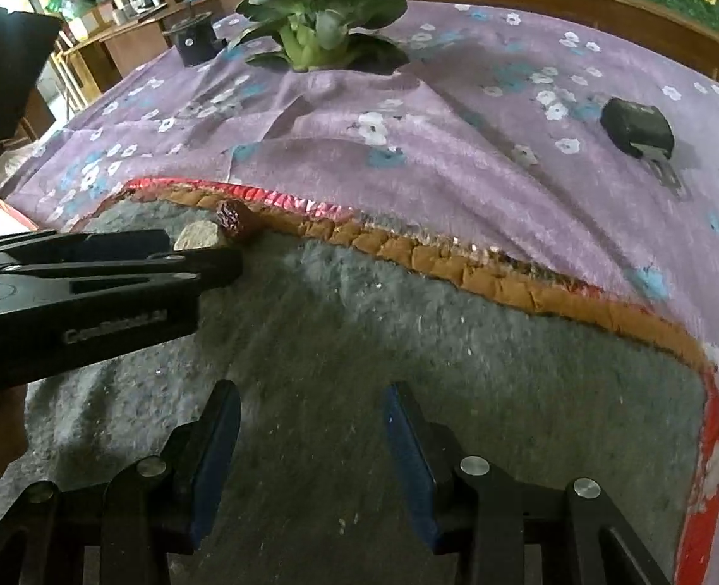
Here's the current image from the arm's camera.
closer to viewer pixel <194, 243> vs pixel <322, 90> = pixel <194, 243>
farther of pixel <441, 265> and pixel <133, 104> = pixel <133, 104>
camera range to pixel <247, 520> (cm) = 11.8
point-to-point distance pixel <535, 301>–pixel <377, 413> (cm) = 7.8
range to pixel <377, 413> (cm) = 13.8
distance camera to pixel <535, 301> (cm) = 14.9
pixel <133, 104> ↔ pixel <322, 90> distance (cm) = 27.5
